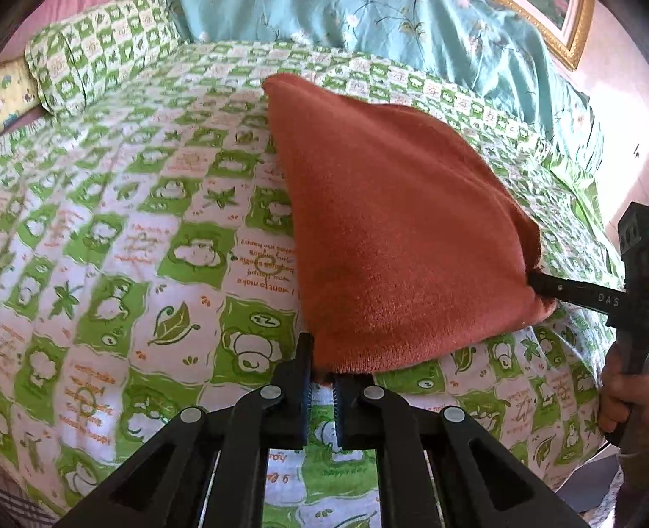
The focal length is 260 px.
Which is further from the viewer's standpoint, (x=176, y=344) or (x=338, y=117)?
(x=338, y=117)

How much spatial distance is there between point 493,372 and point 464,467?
0.128 metres

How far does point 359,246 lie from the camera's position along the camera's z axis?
0.122 meters

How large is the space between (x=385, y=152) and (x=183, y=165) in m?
0.165

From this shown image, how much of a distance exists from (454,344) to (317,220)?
0.094 meters

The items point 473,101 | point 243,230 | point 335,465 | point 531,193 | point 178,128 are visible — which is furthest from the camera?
point 473,101

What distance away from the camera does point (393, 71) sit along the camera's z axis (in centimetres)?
43.2

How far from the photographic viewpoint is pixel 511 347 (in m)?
0.155

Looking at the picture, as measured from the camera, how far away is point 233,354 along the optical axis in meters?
0.111

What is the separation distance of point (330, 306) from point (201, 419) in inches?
2.74

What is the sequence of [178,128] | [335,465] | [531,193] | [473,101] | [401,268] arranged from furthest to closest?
[473,101], [531,193], [178,128], [401,268], [335,465]

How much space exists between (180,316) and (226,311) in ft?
0.079

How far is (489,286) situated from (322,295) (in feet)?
0.352

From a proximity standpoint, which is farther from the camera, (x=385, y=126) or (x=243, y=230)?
(x=385, y=126)

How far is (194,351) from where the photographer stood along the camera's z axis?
0.106 m

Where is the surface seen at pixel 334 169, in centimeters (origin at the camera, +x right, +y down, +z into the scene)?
(0.6, -5.5, 14.6)

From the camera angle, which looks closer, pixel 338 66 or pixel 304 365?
pixel 304 365

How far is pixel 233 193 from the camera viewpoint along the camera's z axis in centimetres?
18.0

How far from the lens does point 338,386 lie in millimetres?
85

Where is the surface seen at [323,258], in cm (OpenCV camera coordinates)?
(0.0, -0.2, 12.1)

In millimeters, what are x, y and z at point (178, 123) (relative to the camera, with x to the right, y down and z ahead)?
(-166, -164, 235)

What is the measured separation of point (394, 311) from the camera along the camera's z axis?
11.2cm

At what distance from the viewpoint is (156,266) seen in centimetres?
12.7
